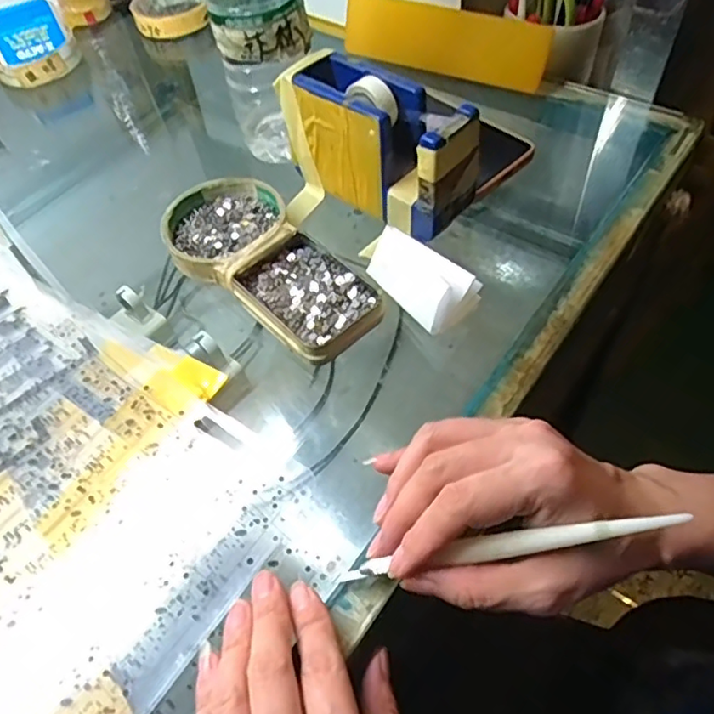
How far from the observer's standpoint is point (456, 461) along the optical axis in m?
0.263

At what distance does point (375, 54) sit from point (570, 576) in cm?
48.8

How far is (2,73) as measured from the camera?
0.577 m

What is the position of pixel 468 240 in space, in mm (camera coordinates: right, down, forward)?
(120, -124, 643)

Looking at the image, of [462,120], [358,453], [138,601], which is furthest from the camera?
[358,453]

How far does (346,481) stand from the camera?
0.496m

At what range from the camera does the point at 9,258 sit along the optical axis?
16.61 inches

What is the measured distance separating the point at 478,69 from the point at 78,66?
0.399m

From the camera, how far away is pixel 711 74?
0.541 m

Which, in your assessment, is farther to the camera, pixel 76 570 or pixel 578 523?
pixel 76 570

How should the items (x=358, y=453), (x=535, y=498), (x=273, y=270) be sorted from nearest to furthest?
(x=535, y=498), (x=273, y=270), (x=358, y=453)

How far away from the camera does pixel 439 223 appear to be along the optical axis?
1.279 ft

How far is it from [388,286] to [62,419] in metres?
0.204

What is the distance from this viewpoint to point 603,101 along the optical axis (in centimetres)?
49.8

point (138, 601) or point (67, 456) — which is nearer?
point (138, 601)

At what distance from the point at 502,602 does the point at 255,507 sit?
0.123 metres

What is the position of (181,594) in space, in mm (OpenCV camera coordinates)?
(-80, 109, 275)

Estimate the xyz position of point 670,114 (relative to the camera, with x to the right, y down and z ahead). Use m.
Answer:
(0.247, -0.191, 0.473)

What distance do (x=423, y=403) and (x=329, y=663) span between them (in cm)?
31.2

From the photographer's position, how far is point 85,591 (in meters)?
0.276

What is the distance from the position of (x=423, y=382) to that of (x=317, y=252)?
0.187 m

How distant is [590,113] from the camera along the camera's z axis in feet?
1.668

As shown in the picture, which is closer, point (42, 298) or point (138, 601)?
point (138, 601)
